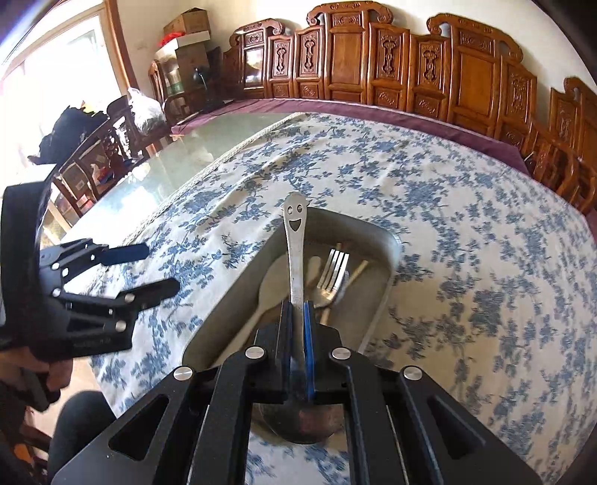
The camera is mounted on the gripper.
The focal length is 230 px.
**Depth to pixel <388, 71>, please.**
approx. 848 mm

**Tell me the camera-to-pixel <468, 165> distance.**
approx. 372 mm

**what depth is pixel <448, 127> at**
approx. 772 mm

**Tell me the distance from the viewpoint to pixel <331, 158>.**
approx. 416 mm

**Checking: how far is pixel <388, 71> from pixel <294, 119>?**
approx. 778 mm

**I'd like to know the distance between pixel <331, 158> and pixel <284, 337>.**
approx. 397 mm

